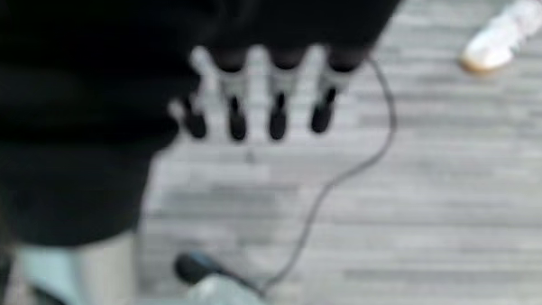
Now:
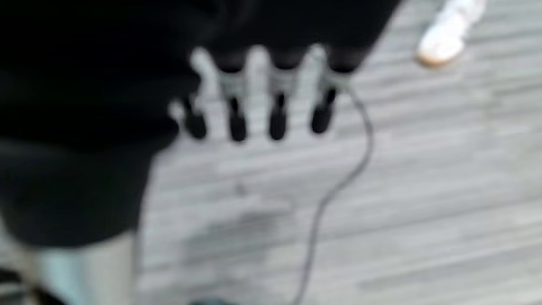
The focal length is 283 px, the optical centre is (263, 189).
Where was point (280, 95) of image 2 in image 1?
on the gripper
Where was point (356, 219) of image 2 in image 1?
[358, 209]
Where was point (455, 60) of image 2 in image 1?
[500, 71]
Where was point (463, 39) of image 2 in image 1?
[513, 50]
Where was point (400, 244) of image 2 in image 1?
[396, 242]
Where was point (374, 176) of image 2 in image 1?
[386, 171]
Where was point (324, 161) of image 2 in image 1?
[339, 145]
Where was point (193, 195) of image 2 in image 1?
[204, 153]
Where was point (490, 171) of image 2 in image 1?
[505, 191]
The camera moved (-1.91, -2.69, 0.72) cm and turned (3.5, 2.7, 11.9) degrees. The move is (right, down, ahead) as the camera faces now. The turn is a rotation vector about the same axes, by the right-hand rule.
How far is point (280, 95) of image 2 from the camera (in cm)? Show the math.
Match in image 1: it moves with the camera, so can't triangulate
Depth by eye ≈ 14.8 cm
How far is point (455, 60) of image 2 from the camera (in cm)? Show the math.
Match in image 1: (500, 71)
Lens distortion: small
Corrected for the turn = (500, 71) rotated by (-3.5, -2.7, -11.9) degrees = (447, 53)
Parallax in x = 447 - 455 = -8 px, too small to triangulate
Depth by eye ≈ 80.1 cm
